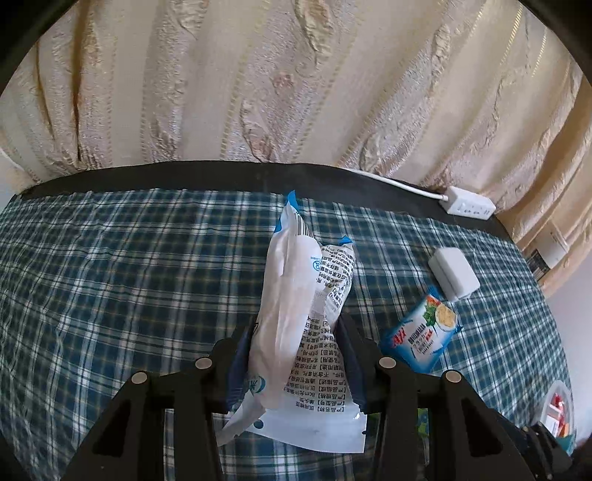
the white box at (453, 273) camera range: 20.6cm.
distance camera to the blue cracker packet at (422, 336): 15.7cm.
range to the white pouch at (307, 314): 10.1cm.
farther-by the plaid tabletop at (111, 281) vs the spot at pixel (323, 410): 7.2cm.
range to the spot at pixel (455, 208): 33.8cm.
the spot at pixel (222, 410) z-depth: 6.1cm.
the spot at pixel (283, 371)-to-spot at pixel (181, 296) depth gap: 7.8cm.
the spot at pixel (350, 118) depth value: 25.0cm.
